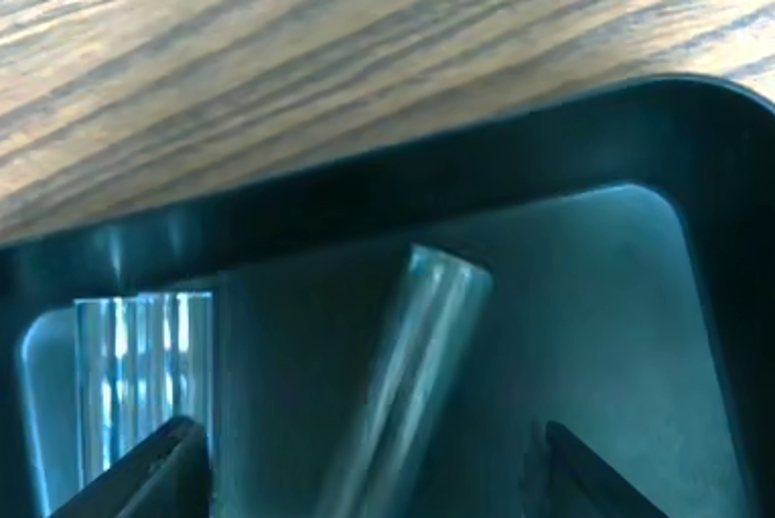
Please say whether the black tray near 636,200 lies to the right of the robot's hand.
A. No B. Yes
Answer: B. Yes
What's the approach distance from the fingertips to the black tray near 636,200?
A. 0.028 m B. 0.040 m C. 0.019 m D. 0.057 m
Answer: D. 0.057 m
